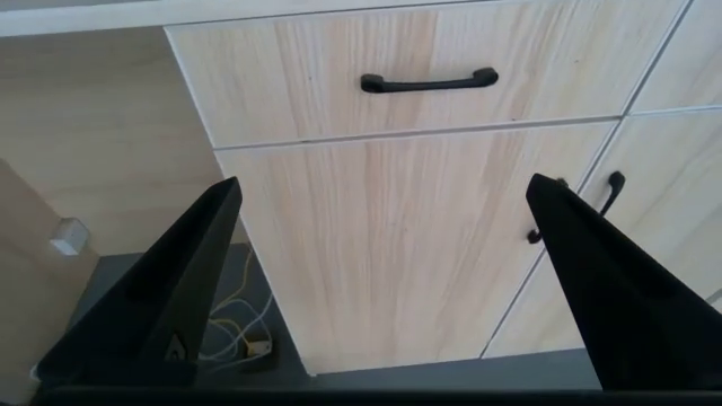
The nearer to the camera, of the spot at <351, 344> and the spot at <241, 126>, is the spot at <241, 126>.
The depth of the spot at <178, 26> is 29 centimetres.
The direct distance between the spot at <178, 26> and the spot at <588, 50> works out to 37 centimetres.
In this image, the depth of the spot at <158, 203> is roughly 117 centimetres.
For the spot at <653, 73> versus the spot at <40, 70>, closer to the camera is the spot at <653, 73>.
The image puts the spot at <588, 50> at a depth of 36 centimetres.
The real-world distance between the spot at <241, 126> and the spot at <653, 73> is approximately 44 centimetres.
